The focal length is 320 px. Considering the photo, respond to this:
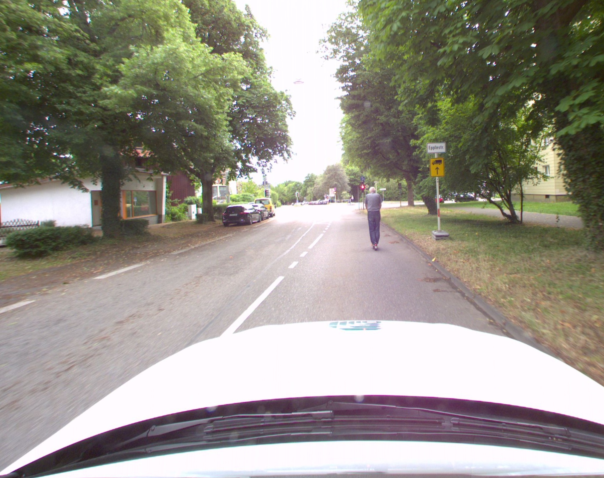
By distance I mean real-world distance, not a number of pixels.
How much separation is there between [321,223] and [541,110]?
1690cm

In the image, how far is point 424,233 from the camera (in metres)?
11.3

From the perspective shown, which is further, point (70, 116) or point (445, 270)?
point (70, 116)

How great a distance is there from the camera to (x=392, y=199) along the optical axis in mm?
69508

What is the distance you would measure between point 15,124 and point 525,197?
18.1m

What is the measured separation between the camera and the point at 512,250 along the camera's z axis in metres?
6.72

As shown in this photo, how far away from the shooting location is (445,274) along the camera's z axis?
604 centimetres

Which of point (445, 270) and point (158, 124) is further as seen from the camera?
point (158, 124)

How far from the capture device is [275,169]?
2467 cm

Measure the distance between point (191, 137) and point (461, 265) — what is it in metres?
14.4

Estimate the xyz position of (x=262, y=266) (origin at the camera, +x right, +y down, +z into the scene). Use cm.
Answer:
(-82, 60, 771)

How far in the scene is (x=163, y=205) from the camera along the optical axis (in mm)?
28141

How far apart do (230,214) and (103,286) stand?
15.6 m

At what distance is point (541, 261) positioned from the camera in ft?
18.2

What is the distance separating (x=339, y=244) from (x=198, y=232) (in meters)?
10.1

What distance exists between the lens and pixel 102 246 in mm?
12591

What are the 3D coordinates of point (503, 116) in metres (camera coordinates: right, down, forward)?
(6.34, -3.76, 9.05)

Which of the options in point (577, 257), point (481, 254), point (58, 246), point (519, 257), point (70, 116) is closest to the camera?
point (577, 257)

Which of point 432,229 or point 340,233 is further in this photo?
point 340,233

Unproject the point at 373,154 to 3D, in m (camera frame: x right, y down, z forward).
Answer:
(4.85, -5.58, 20.90)

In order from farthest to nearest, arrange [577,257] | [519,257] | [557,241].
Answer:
[557,241]
[519,257]
[577,257]

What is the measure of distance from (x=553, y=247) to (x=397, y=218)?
12.9 metres

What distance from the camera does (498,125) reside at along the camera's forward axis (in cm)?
1101
